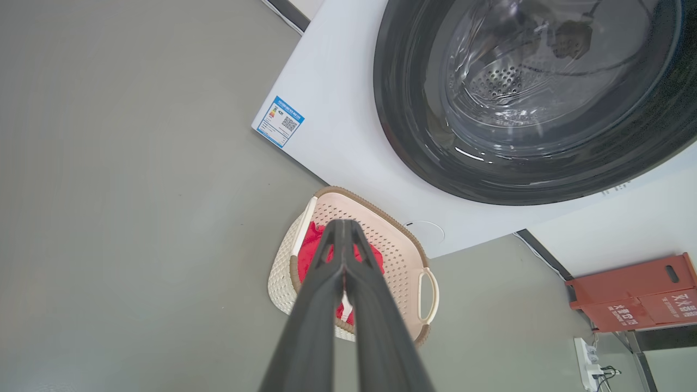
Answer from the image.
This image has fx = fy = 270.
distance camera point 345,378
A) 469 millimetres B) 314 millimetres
A

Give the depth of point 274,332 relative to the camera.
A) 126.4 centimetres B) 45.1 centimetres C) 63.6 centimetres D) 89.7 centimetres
B

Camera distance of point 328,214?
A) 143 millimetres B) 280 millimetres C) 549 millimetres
C

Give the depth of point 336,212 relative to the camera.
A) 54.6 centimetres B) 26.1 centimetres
A

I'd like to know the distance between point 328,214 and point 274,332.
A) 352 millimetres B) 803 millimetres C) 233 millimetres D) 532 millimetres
C

